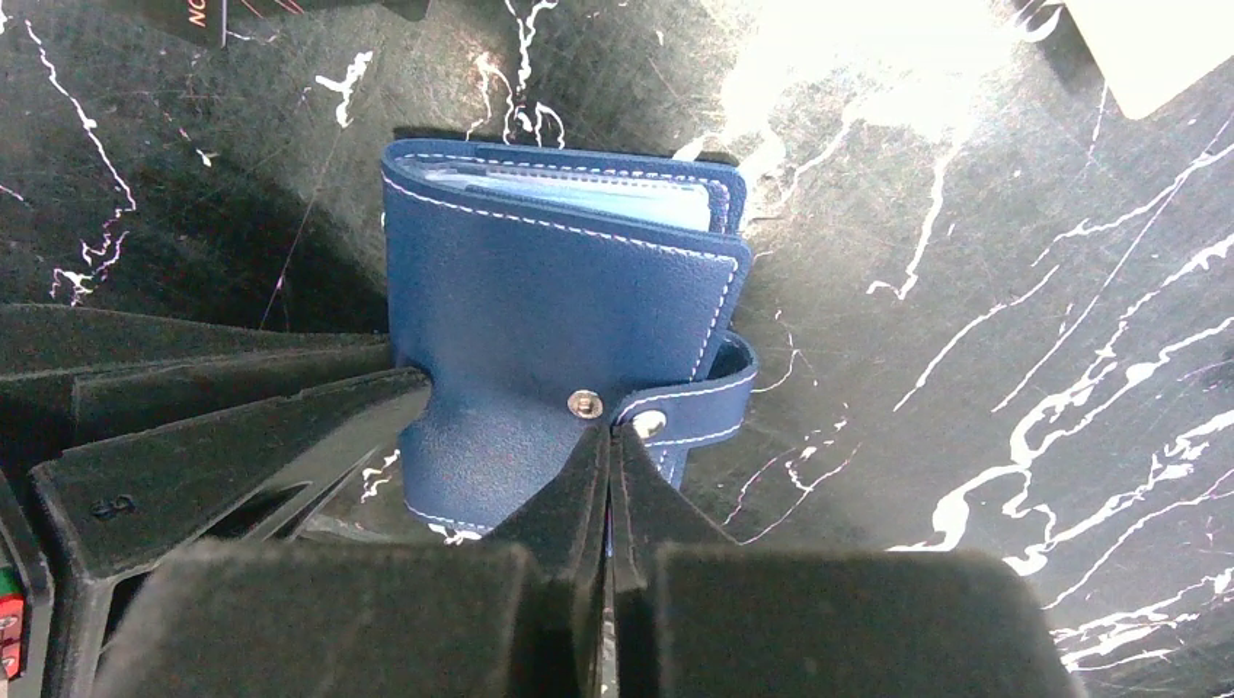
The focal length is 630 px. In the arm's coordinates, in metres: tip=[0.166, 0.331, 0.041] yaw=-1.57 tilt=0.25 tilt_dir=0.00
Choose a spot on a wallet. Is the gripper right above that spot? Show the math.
Wallet: at (568, 253)
Where the gripper would land: (610, 414)
Offset right in the picture ≈ -0.009 m
Offset up in the picture ≈ 0.043 m
Picture right, in the arm's axes = (cos(yaw), sin(yaw)) = (cos(-1.57), sin(-1.57)) = (0.001, -1.000)
Picture up, in the arm's axes = (-sin(yaw), cos(yaw)) = (1.000, 0.001)
Move = offset right · picture right + offset up · picture up = -0.009 · (0.001, -1.000) + 0.043 · (1.000, 0.001) = (0.043, 0.009) m
Goal = tip + move = (0.166, 0.331) + (0.043, 0.009) = (0.209, 0.340) m
Length of the move = √(0.043² + 0.009²) = 0.044 m
Lined up (within 0.02 m)? 0.044 ≥ 0.02, so no
